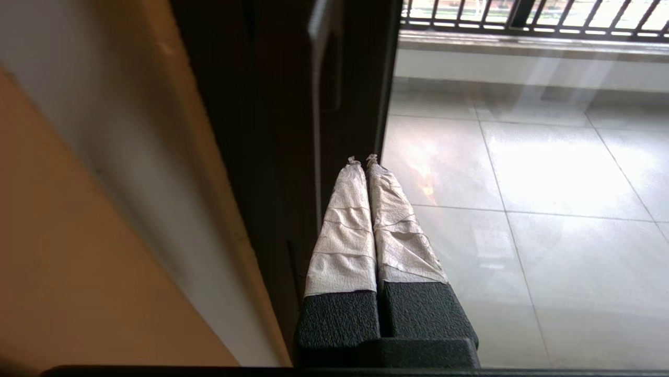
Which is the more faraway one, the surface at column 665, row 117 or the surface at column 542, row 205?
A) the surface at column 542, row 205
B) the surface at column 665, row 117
B)
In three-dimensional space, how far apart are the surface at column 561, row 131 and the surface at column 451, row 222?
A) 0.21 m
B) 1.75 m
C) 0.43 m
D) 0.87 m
D)
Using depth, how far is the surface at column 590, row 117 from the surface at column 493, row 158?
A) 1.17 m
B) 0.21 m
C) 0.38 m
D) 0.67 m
D)
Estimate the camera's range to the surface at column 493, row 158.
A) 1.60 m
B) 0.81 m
A)
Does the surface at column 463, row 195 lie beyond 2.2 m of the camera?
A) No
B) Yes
A)
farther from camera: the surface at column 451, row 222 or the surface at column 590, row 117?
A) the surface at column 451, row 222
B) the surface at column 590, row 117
B)
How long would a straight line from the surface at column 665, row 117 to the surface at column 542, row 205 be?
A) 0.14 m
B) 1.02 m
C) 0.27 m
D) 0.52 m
B)
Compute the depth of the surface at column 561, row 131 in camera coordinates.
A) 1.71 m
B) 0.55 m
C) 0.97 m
A)
